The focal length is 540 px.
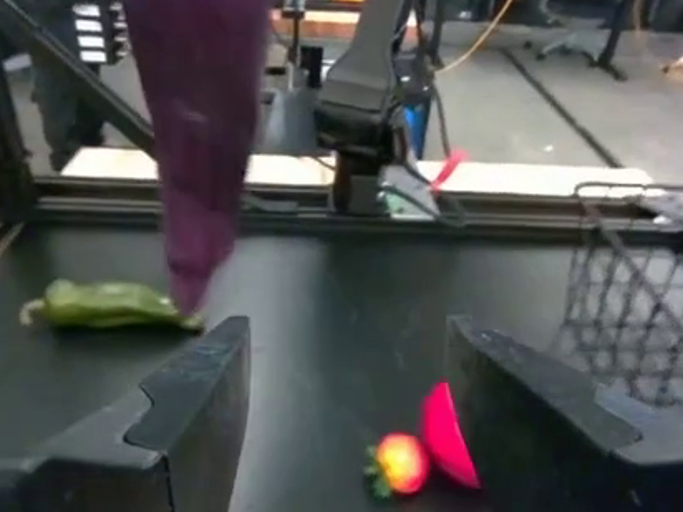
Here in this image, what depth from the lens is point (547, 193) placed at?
25.83 inches

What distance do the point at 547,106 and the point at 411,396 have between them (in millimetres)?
3279

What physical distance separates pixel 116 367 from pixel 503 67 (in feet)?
13.178

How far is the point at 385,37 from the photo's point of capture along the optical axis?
49.2 centimetres

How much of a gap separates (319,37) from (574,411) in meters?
1.510

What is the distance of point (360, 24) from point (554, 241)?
305 millimetres

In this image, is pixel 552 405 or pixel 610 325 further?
pixel 610 325

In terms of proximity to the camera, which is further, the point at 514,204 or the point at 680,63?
the point at 680,63

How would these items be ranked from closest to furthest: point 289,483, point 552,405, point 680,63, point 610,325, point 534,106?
point 552,405
point 289,483
point 610,325
point 534,106
point 680,63

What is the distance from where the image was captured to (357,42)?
19.62 inches

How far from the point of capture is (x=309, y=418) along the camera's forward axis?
37.6cm

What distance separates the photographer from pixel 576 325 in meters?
0.480

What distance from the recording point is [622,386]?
1.396 feet

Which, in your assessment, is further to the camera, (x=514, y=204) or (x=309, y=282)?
(x=514, y=204)

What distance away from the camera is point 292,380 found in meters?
0.403

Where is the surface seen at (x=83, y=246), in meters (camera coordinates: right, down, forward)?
(-0.258, -0.010, 0.522)

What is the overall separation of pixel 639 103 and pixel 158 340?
12.377 feet

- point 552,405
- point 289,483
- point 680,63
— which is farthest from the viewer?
point 680,63

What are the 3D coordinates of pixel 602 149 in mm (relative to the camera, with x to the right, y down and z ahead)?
(1336, -546, 2830)

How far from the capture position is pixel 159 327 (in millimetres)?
437

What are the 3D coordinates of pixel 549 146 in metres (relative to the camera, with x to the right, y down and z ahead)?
(1.055, -0.558, 2.797)

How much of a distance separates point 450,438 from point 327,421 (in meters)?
0.093

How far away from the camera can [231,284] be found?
490 millimetres
